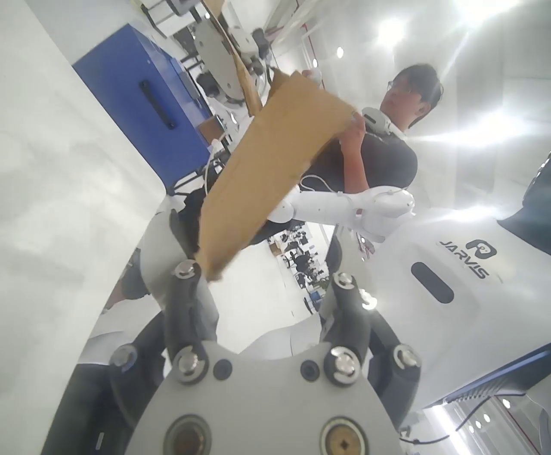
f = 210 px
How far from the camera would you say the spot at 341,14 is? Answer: I'd say 4.838 m.
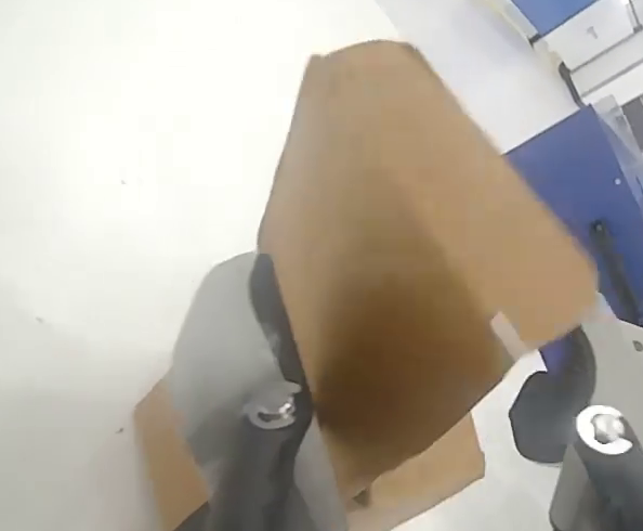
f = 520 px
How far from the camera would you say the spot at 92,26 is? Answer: I'd say 0.291 m.
